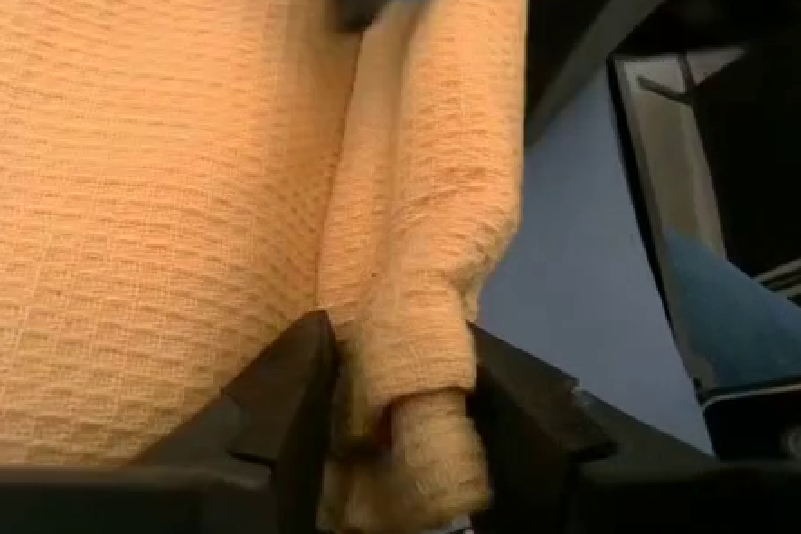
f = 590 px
Right or left: which way to slide the gripper toward the cloth @ (84, 162)?
Answer:
left
Determine the axial distance between the fingertips and the cloth @ (84, 162). Report lengths in cm. Just the number.
Answer:
0.7
What up/down adjustment of the end effector, in its own frame, centers it on the cloth @ (84, 162)? Report lengths in cm. Just the number. Use signs: + is down.
Answer:
-3.4
